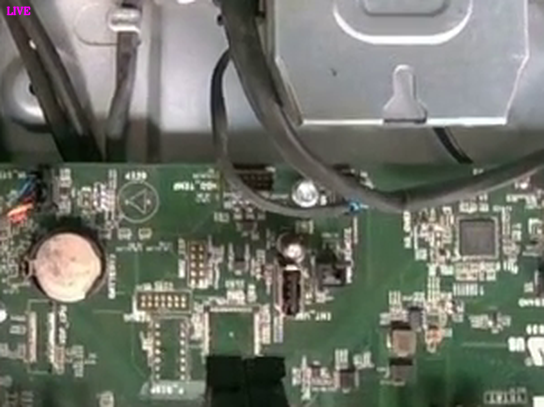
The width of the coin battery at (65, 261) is 2.1 cm.
